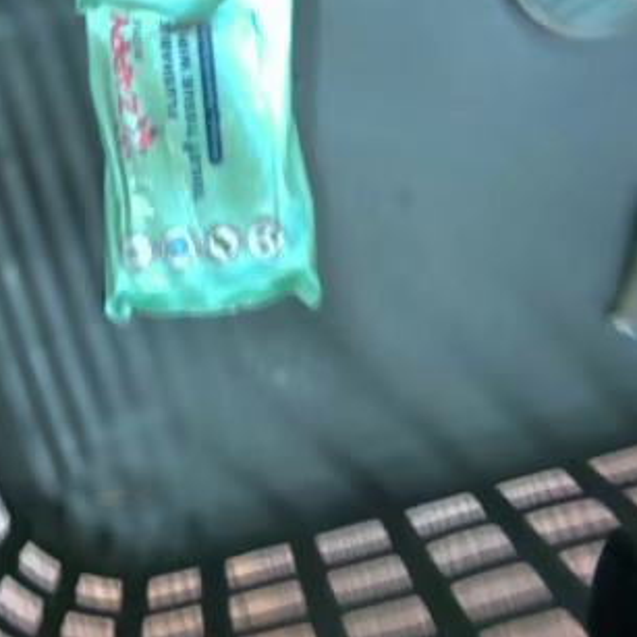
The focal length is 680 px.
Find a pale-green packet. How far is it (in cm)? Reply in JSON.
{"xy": [187, 21], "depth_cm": 22.9}
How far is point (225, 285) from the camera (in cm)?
24.7
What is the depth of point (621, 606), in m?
0.085
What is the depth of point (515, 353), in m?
0.267
